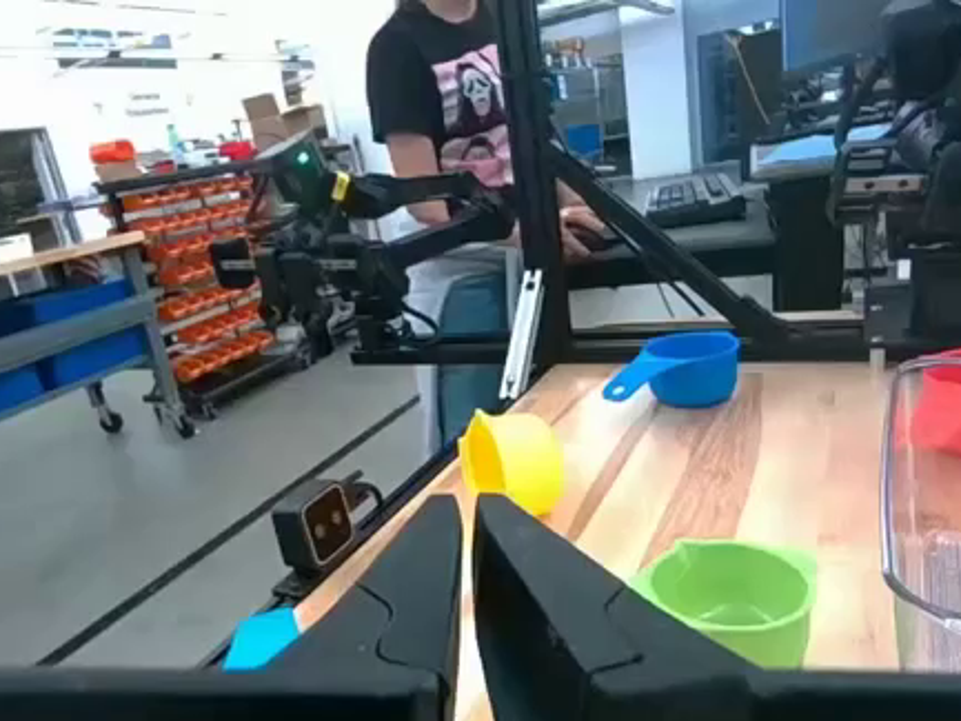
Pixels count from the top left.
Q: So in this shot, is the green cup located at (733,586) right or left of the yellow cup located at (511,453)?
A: right
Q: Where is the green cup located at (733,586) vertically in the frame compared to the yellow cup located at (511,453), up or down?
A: down
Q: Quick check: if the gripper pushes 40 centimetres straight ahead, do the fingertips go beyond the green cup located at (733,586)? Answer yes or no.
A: yes
